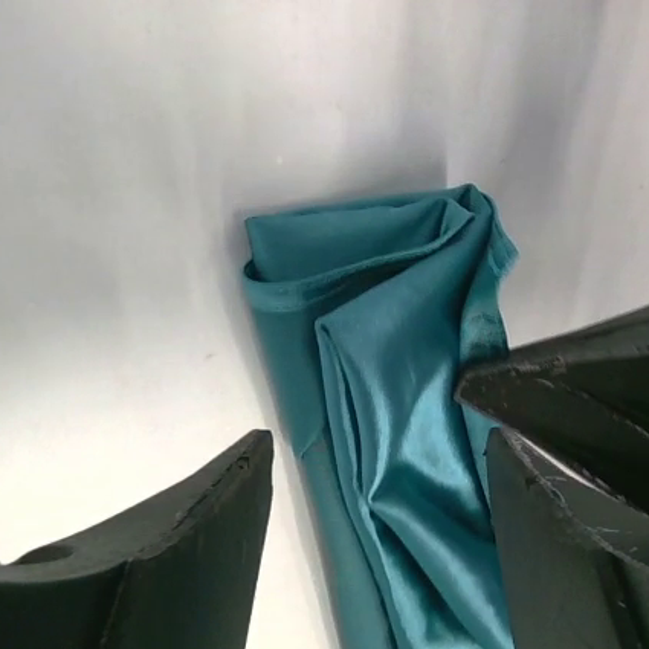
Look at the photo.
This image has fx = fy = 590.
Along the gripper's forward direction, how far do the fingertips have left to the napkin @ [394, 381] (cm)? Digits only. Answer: 3.0
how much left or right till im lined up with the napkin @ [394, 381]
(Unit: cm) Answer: right: 0.5
